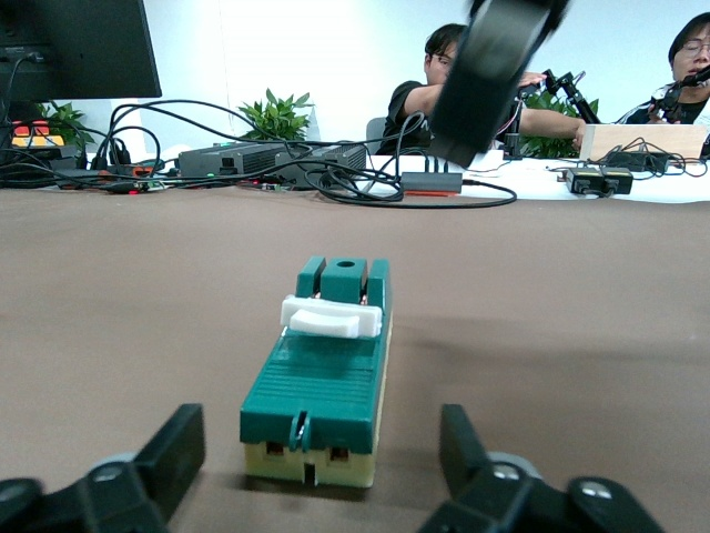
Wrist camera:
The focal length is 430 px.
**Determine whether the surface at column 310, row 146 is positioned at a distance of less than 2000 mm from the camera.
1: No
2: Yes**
2

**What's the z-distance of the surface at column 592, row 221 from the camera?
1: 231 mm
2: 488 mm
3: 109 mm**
2

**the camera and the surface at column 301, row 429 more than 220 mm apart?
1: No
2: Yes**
1

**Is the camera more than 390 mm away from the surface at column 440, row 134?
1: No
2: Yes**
1

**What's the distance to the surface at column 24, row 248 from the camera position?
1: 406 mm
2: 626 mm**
1

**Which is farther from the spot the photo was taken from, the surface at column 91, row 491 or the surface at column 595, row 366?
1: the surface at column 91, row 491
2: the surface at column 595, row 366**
2

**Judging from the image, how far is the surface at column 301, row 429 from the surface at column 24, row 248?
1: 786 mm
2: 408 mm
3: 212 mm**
2

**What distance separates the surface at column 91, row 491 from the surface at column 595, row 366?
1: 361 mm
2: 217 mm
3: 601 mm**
2

